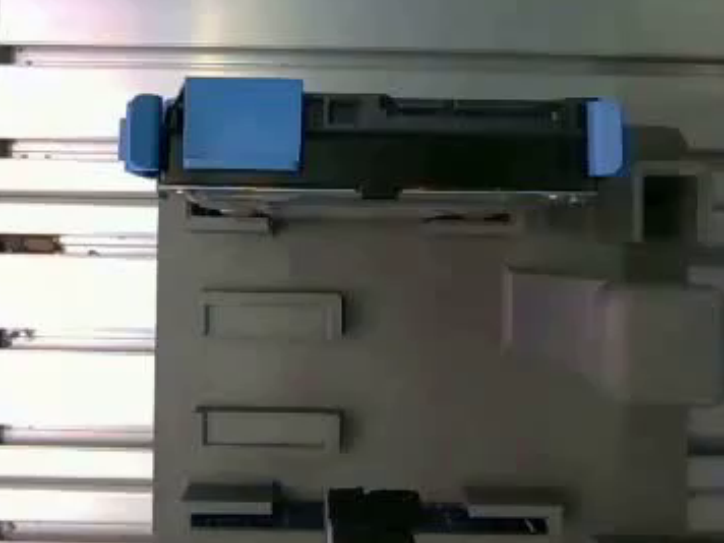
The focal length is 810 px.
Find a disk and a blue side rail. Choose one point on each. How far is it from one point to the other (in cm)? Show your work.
Disk: pixel (444, 141), depth ≈ 18.3 cm
Blue side rail: pixel (602, 133), depth ≈ 17.5 cm
Offset in the image plane ≈ 3.3 cm
Depth offset = 18.3 - 17.5 = 0.8 cm
Distance = sqrt(offset in the image plane^2 + depth offset^2) = sqrt(3.3^2 + 0.8^2) = 3.4 cm
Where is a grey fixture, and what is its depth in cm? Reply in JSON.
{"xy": [424, 330], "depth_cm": 32.8}
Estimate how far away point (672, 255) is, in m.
0.330
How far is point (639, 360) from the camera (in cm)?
19.2
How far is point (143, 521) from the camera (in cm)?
33.5
